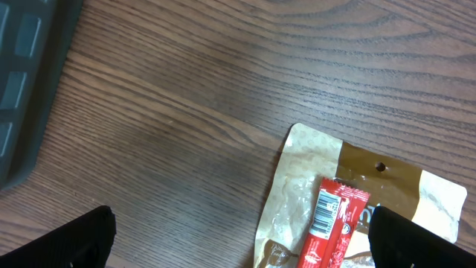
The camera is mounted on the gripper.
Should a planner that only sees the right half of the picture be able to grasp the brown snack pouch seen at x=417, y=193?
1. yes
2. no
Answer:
1
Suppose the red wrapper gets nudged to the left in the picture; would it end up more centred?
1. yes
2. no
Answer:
1
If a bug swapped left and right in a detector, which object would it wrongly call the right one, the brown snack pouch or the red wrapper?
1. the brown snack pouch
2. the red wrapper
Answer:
2
